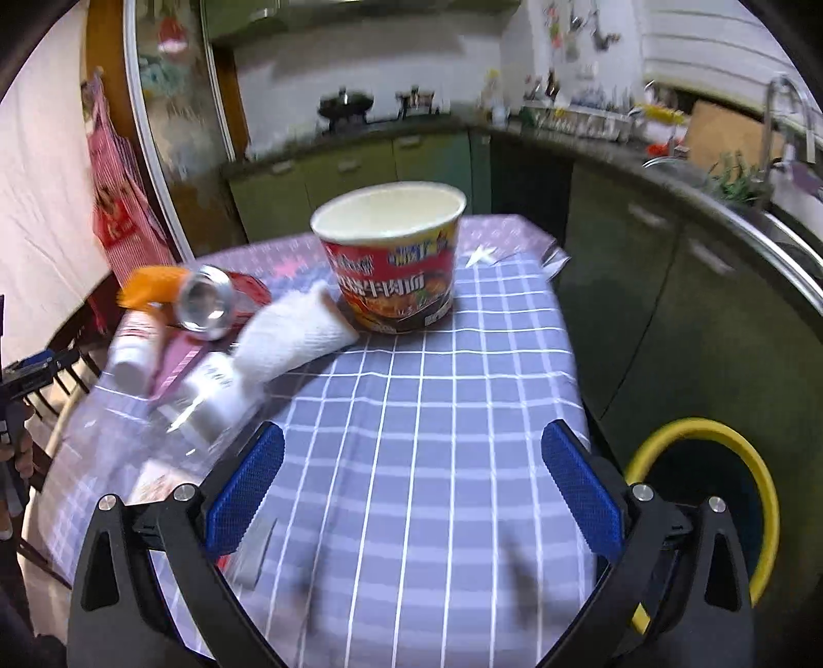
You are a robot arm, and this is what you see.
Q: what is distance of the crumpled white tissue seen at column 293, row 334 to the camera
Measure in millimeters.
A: 229
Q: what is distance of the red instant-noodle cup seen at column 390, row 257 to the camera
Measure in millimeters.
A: 202
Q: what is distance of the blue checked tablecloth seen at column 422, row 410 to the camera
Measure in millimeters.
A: 219
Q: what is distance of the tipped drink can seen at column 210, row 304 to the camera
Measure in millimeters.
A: 214
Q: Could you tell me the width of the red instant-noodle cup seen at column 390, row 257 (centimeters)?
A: 9.4
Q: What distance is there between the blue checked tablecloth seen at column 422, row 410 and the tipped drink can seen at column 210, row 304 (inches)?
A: 7.2
